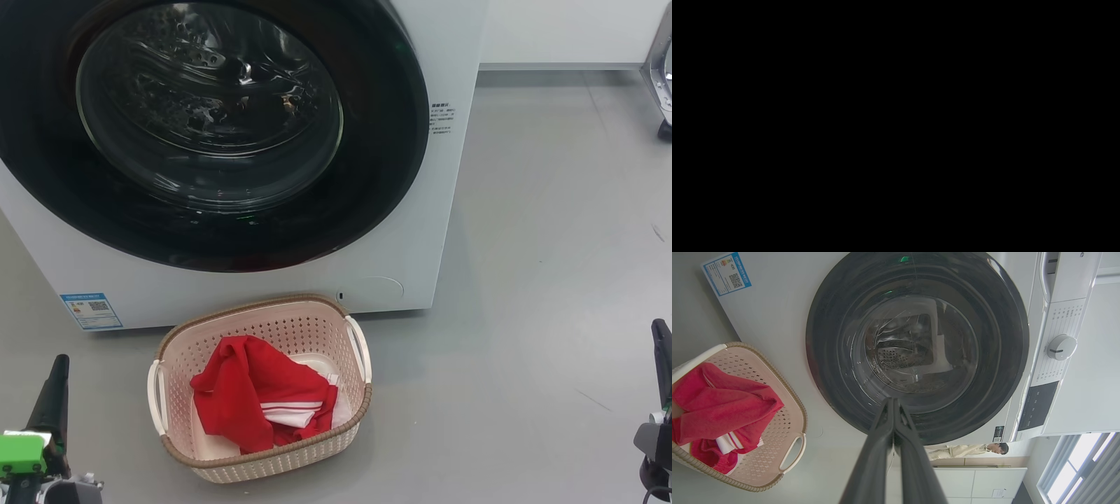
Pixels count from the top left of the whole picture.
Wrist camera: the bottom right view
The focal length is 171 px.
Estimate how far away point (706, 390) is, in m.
0.303
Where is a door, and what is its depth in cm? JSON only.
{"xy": [830, 356], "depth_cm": 37.2}
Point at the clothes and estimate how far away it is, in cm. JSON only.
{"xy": [721, 402], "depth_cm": 29.6}
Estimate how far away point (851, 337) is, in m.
0.388
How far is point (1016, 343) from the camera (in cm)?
31.4
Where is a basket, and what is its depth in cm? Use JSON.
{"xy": [793, 405], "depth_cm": 43.4}
